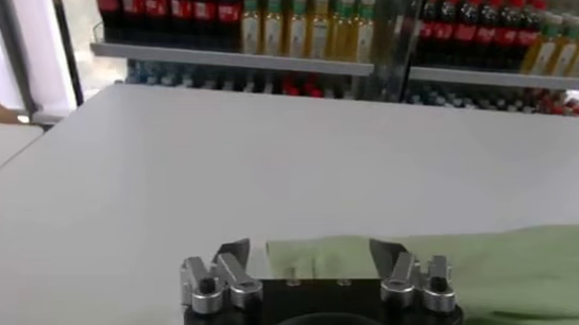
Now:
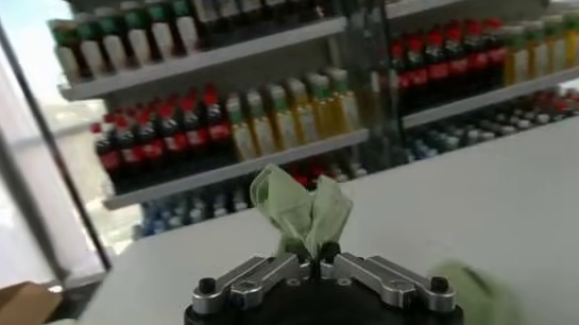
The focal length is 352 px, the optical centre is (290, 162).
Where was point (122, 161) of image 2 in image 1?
[120, 9]
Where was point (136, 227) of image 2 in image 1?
[118, 82]
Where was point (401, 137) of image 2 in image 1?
[402, 86]
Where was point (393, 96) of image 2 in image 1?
[411, 41]
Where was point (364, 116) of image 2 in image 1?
[376, 51]
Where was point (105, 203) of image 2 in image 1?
[92, 46]
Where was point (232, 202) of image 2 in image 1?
[221, 88]
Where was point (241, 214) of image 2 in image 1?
[229, 93]
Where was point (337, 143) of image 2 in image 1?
[340, 69]
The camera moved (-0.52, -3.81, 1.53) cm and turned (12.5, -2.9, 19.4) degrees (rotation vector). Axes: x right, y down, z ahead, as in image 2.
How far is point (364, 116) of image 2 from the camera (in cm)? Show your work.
Same point in image 1: (376, 51)
Lens distortion: small
Corrected for the turn = (376, 51) rotated by (-12.5, 2.9, -19.4) degrees = (362, 105)
Shift in y = 105 − 116 = -11 px
Pixels from centre = 105 − 162 = -57 px
Depth = (focal length × move down − pixels from centre × move ahead) / shift = (352 × (-3.81) − (-57) × 1.53) / (-11) = (-1341.12 − (-87.21)) / (-11) = -1253.91 / (-11) = 114.0 cm
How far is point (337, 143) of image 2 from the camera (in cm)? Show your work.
Same point in image 1: (340, 69)
Lens distortion: small
Corrected for the turn = (340, 69) rotated by (-12.5, 2.9, -19.4) degrees = (336, 132)
Shift in y = 132 − 143 = -11 px
Pixels from centre = 132 − 162 = -30 px
Depth = (focal length × move down − pixels from centre × move ahead) / shift = (352 × (-3.81) − (-30) × 1.53) / (-11) = (-1341.12 − (-45.9)) / (-11) = -1295.22 / (-11) = 117.7 cm
